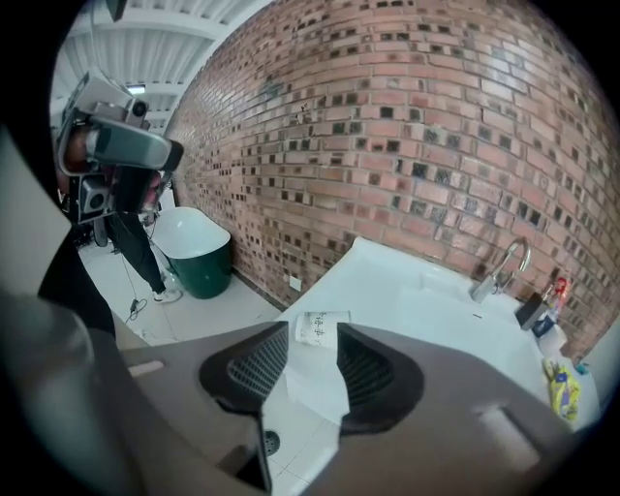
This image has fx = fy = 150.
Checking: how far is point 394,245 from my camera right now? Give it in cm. 51.0 cm
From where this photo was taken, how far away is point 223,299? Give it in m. 1.188 m
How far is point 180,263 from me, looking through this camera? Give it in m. 0.853 m
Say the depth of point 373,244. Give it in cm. 54.4 cm
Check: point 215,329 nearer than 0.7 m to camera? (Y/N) N
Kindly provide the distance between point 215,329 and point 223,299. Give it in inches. 12.2 in
